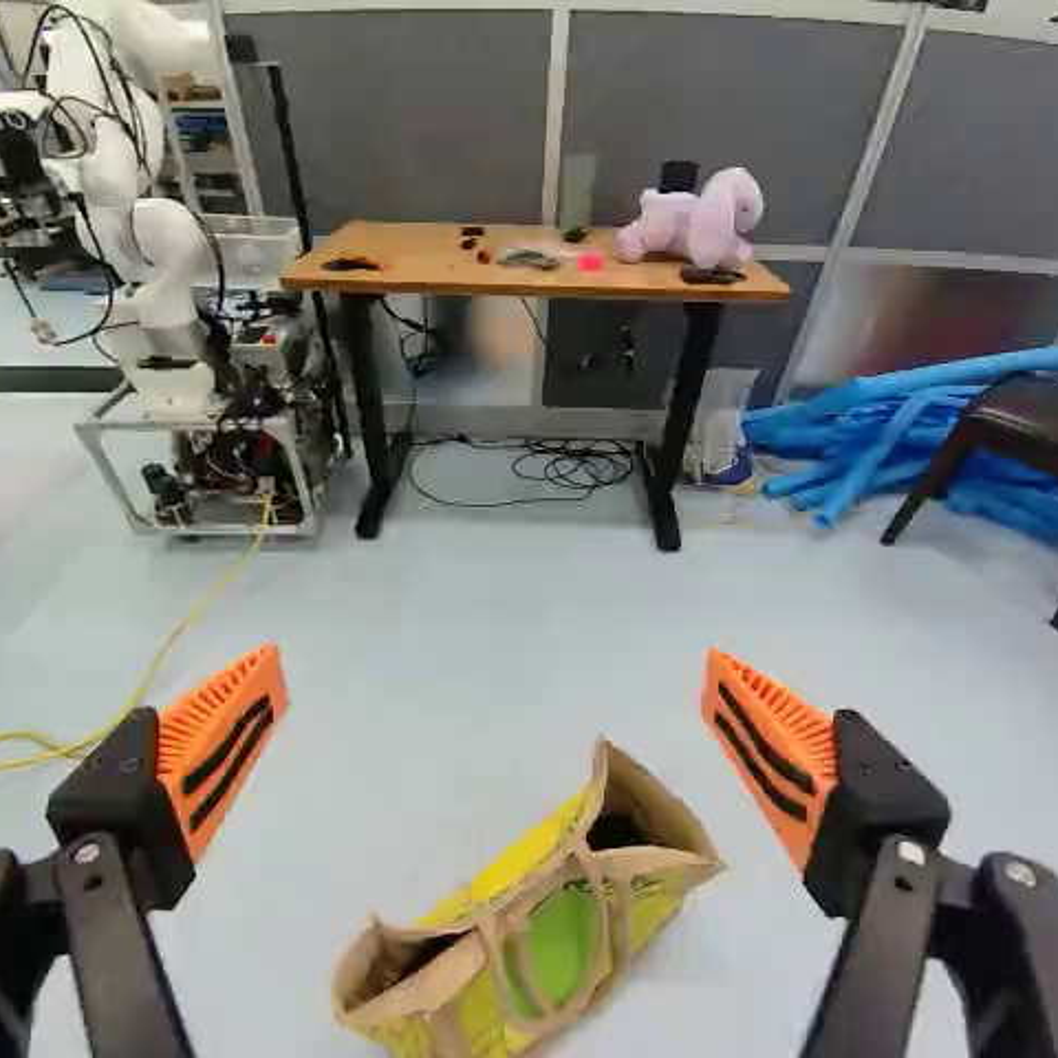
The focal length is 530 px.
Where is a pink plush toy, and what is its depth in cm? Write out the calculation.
Position in the image: (688, 225)
Edge pixels: (640, 218), (759, 218)
Apparent span = 759 - 640 = 119 px
Actual span ≈ 25.9 cm
Distance from the camera = focal length × actual span / apparent span = 530 × 25.9 / 119 = 115.4 cm
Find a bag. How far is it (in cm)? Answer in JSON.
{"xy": [527, 946], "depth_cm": 67.7}
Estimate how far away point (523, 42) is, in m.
1.252
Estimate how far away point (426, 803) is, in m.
0.994
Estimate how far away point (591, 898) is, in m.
0.693
